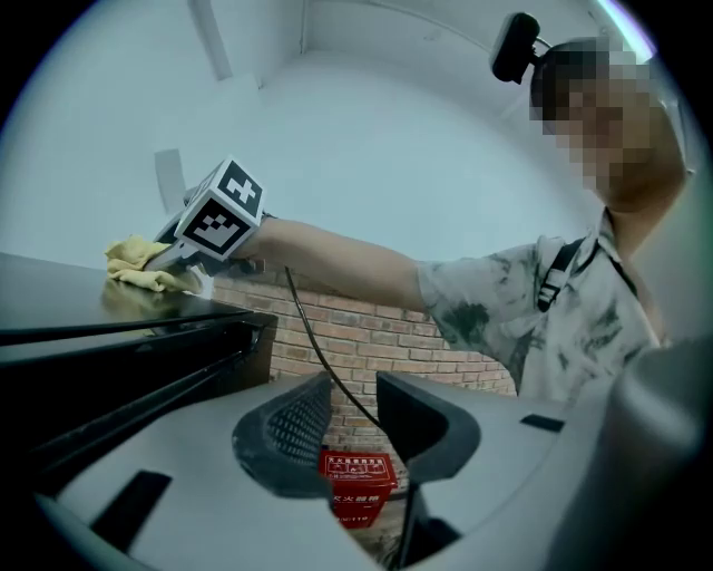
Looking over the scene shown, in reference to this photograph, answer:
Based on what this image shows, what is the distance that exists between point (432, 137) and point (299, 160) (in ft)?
2.25

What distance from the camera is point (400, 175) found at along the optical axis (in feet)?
1.95

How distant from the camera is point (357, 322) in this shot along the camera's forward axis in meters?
0.70

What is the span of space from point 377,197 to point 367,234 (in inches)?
6.04

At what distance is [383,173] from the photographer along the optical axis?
1.909 ft

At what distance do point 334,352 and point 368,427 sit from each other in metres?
0.42

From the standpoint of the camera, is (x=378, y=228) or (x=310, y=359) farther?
(x=310, y=359)

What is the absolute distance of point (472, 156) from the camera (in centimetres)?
69.6

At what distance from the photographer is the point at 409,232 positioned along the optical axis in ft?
1.92

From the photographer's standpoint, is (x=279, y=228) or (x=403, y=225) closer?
(x=279, y=228)

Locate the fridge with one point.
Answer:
(111, 357)

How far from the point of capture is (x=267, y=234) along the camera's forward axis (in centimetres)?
19.4

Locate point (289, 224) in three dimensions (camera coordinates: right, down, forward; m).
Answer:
(-0.088, -0.082, 0.204)

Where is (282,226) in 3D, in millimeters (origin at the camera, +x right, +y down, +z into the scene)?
(-95, -78, 200)

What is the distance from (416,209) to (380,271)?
0.52 metres

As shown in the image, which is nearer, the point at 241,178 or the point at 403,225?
the point at 241,178

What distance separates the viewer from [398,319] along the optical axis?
0.73 meters

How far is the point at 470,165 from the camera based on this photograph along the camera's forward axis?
682 mm

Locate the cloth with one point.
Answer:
(139, 265)
